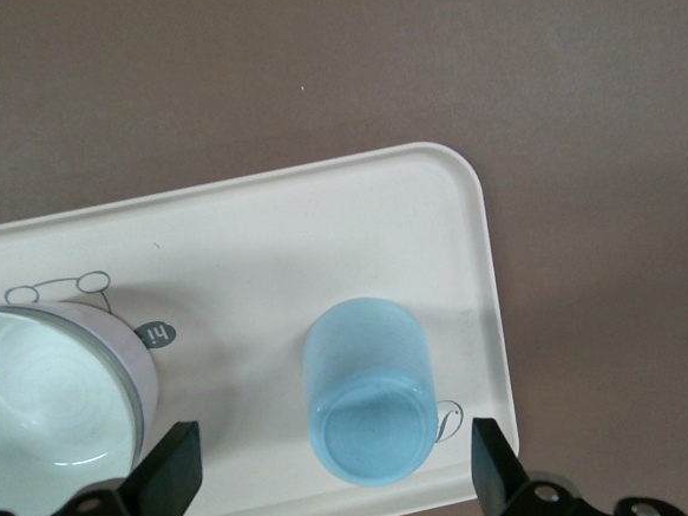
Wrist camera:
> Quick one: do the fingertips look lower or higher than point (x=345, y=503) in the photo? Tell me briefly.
The fingertips are higher in the photo.
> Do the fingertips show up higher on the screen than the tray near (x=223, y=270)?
No.
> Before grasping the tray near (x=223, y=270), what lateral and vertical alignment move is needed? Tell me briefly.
Approximately 72 mm to the left and 45 mm up.
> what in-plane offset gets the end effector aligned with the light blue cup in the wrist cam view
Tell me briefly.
Just 10 mm to the right and 12 mm up.
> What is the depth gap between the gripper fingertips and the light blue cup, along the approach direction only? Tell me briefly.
Around 26 mm to go.
